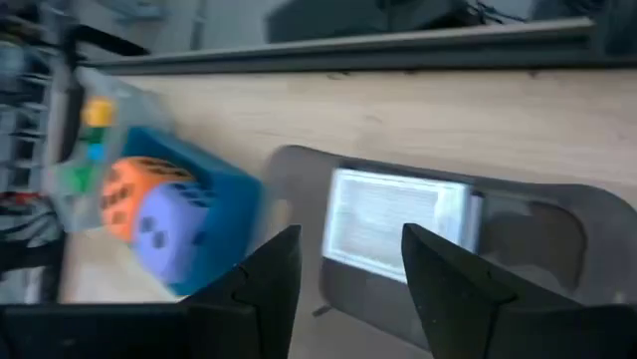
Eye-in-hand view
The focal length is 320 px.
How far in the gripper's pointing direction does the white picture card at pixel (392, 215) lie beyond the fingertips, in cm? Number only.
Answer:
9.1
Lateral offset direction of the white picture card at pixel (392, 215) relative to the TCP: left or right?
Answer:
right
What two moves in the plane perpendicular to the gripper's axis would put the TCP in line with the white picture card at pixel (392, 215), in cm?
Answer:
right: 3.6 / down: 3.8
